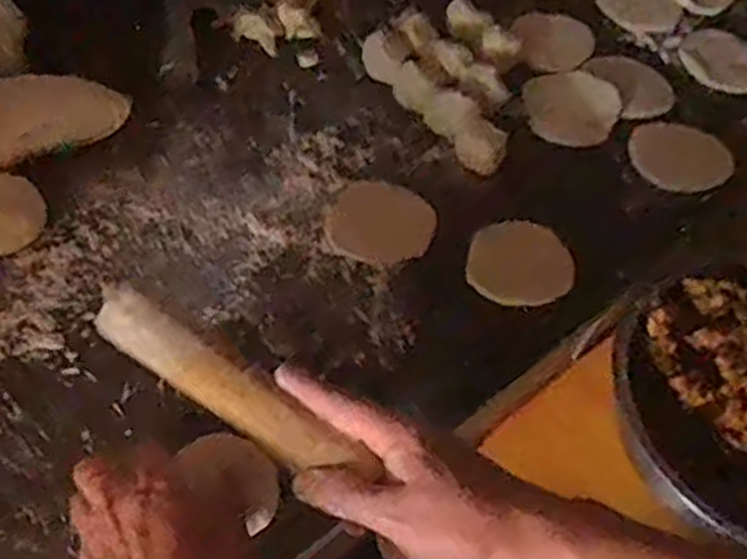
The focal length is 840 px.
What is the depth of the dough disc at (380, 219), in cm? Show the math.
Opposite edges: (323, 224), (437, 224)
Actual span ~ 8.6 cm
Span in the image = 437 - 323 = 114 px
Depth = focal length * actual span / span in the image = 840 * 8.6 / 114 = 63.4 cm
